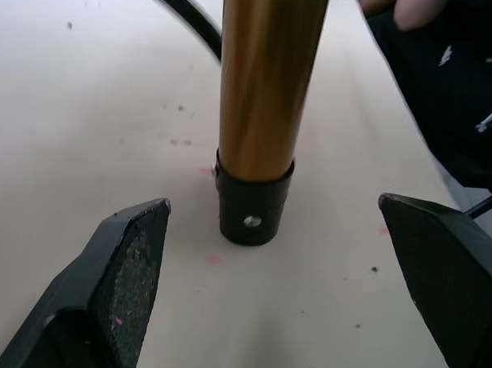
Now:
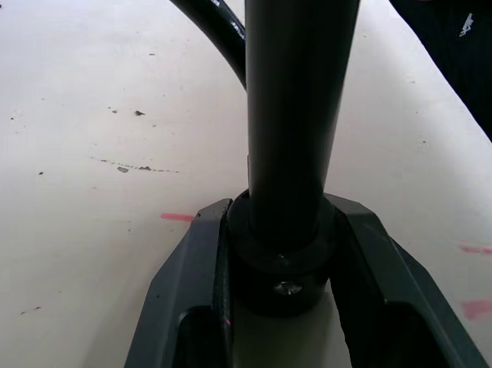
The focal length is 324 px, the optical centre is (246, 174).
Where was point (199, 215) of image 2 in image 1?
on the gripper
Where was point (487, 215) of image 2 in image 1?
hidden
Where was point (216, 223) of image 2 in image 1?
on the gripper
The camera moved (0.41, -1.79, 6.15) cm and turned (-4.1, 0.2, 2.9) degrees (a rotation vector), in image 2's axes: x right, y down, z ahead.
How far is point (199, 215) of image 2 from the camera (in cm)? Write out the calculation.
Same point in image 1: it moves with the camera, so can't triangulate
Depth ≈ 8.0 cm
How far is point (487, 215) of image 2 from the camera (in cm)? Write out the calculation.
Same point in image 1: hidden, so can't triangulate
Depth ≈ 11.8 cm
